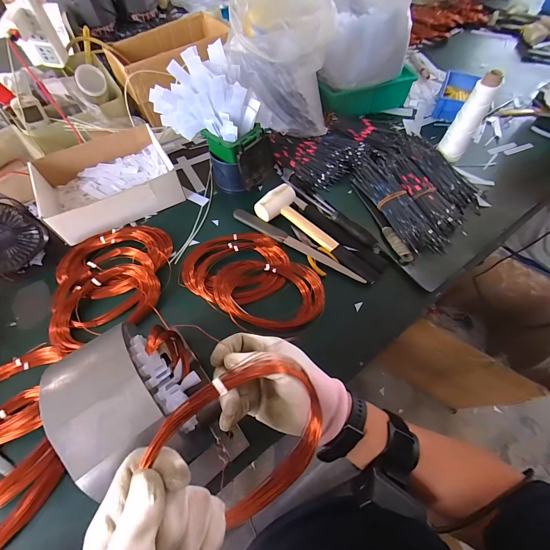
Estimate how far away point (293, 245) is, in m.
0.530
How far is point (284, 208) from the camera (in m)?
0.500
